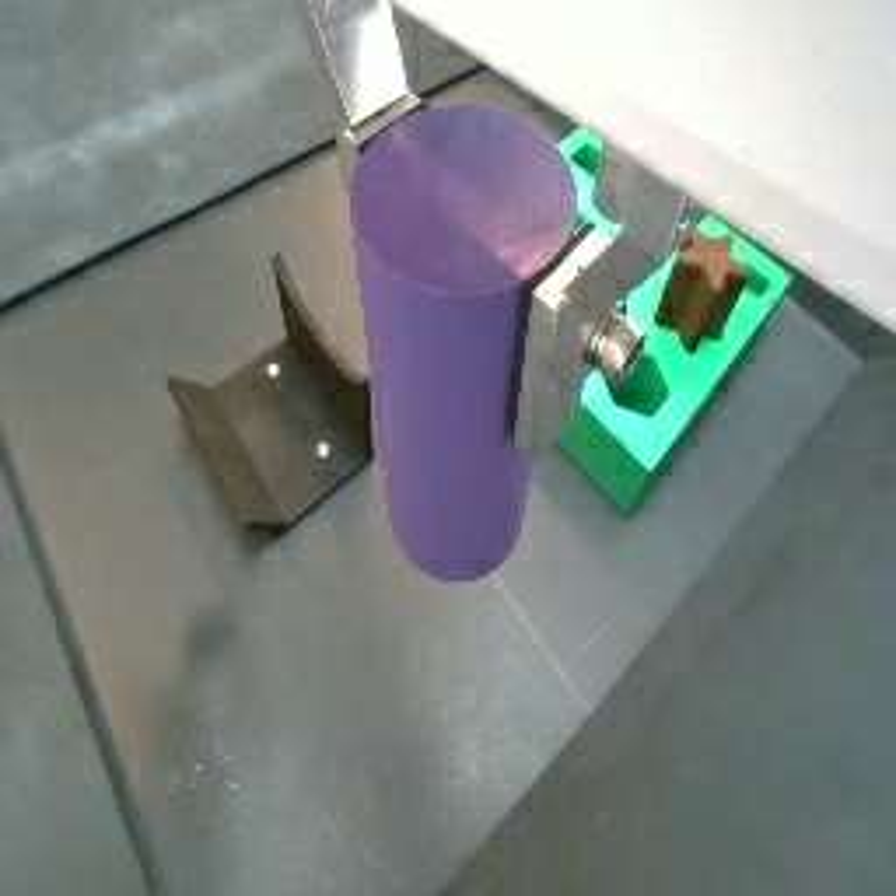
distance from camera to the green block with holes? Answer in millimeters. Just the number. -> 390
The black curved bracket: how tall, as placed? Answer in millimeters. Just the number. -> 55
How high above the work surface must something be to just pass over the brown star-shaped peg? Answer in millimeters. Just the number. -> 100
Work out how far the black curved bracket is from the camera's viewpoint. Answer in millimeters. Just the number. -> 431
